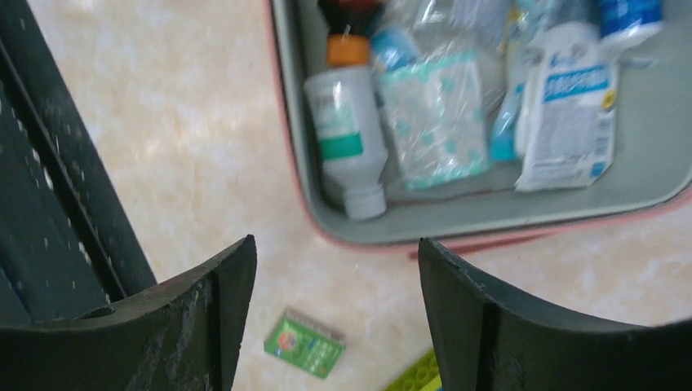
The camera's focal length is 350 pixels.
I want to know how far the surface at (350, 363) is from the surface at (432, 354). (Unit: metres) -> 0.074m
Now determine: the surface at (530, 120) or the surface at (432, 354), which is farther from the camera? -> The surface at (432, 354)
is the camera less than 0.1m away from the surface at (17, 287)
True or false? -> False
need distance the surface at (17, 287) to the surface at (237, 371)
(Unit: metres) -> 0.188m
